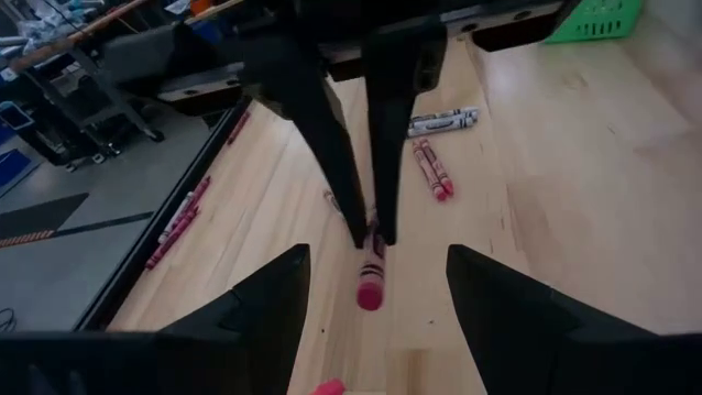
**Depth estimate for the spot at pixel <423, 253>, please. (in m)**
0.272

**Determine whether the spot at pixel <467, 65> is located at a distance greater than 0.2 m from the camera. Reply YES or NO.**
YES.

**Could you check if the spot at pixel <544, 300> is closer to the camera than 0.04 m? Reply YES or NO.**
NO.

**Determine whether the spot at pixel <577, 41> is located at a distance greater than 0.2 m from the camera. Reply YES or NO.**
YES.

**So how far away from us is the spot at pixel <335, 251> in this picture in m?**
0.309

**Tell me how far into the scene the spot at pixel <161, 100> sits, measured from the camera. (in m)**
0.153

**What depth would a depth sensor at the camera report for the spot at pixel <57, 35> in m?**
2.818

